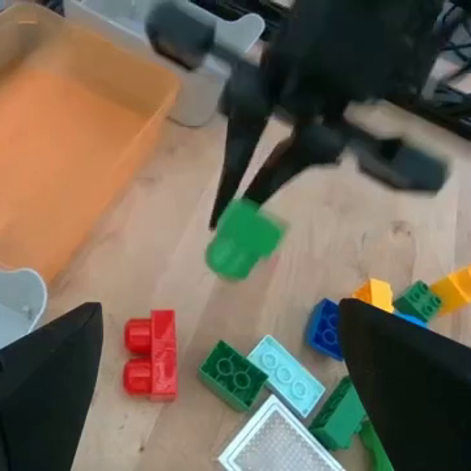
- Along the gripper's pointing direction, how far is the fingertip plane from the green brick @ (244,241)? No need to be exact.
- Approximately 0.13 metres.
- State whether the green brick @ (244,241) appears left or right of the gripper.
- Right.
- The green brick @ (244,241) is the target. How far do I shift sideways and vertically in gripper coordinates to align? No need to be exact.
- 0.03 metres to the right; 0.03 metres down.
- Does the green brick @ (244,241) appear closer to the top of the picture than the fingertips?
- Yes.
